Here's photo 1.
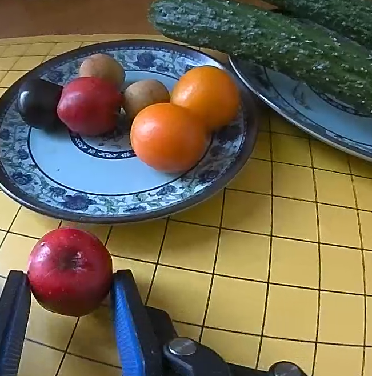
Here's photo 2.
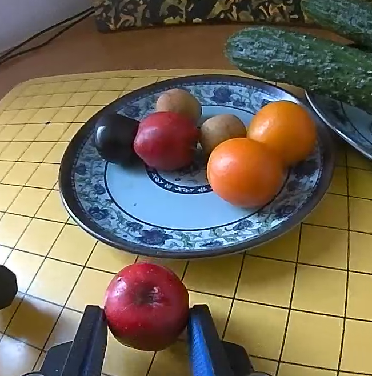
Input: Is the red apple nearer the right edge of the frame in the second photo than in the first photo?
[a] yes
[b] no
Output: a
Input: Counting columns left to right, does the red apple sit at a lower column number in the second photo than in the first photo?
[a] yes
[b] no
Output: b
